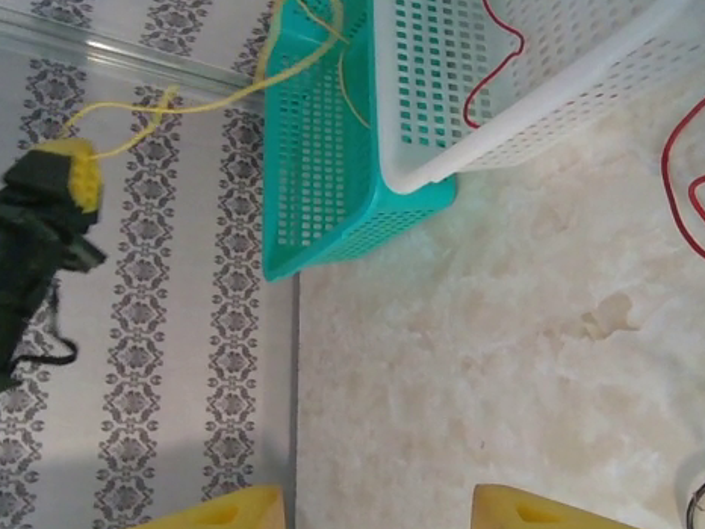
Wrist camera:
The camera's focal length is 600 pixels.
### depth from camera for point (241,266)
Depth: 90.0cm.

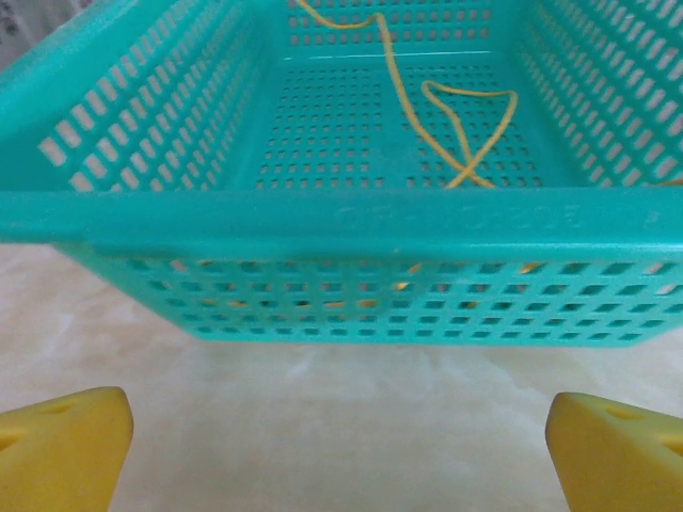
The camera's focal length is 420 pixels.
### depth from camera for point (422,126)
Depth: 28.3cm.

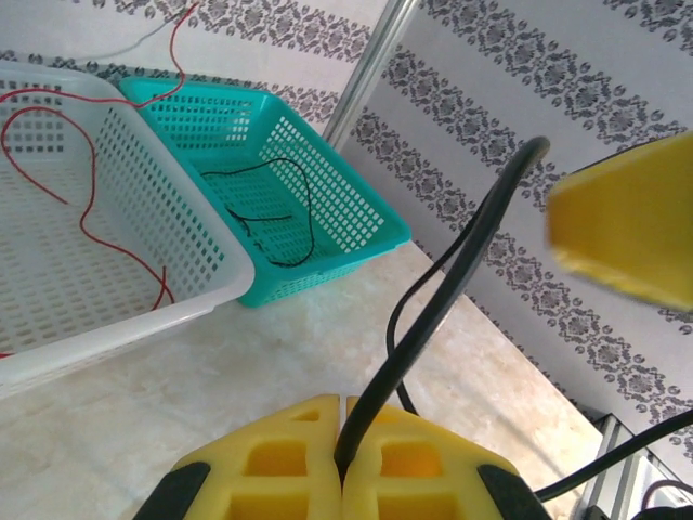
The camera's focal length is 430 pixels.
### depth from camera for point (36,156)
Depth: 48.7cm.

